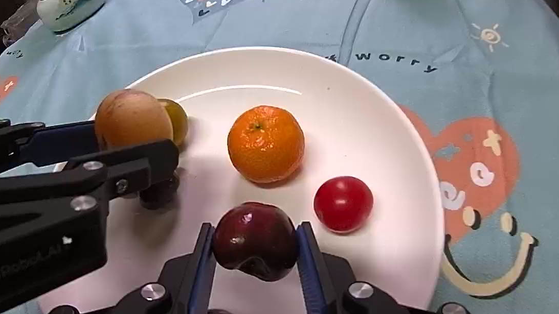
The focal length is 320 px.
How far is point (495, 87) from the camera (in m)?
0.204
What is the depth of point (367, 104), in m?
0.193
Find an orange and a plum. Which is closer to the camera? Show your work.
Orange: pixel (265, 144), depth ~ 17.3 cm
Plum: pixel (255, 242), depth ~ 10.3 cm
Depths: 10.3 < 17.3
Closer to the camera: plum
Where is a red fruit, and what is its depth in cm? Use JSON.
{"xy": [343, 203], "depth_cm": 15.5}
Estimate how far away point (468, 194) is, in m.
0.168
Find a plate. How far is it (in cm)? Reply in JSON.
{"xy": [406, 146], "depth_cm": 16.8}
